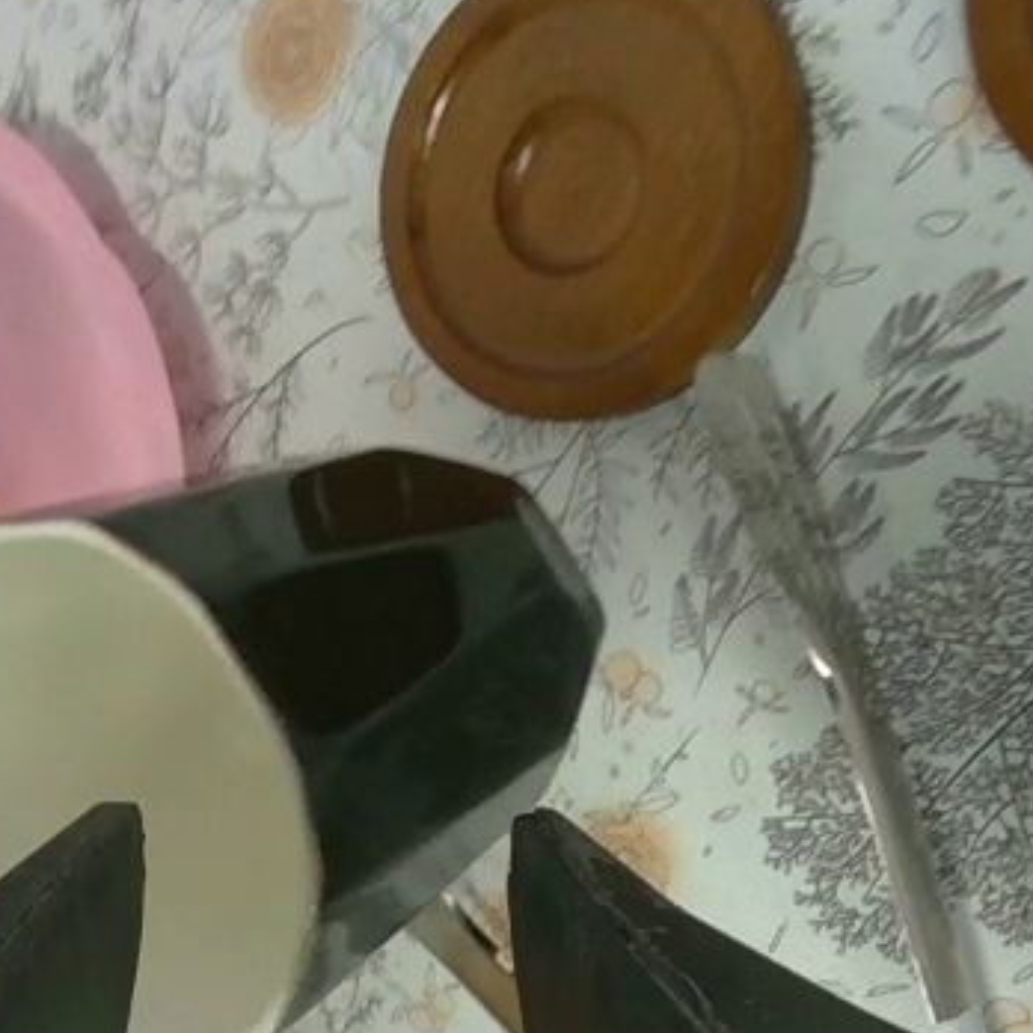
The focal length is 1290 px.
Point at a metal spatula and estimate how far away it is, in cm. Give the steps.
Pixel: (767, 467)
Edges: (722, 351), (973, 1002)
Apparent span = sqrt((973 - 722)^2 + (1002 - 351)^2) = 698 px
Real span ≈ 15.4 cm
Depth = focal length * real span / apparent span = 1290 * 15.4 / 698 = 28.5 cm
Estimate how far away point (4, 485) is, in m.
0.466
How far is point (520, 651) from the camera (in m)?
0.208
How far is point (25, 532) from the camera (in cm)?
17.4
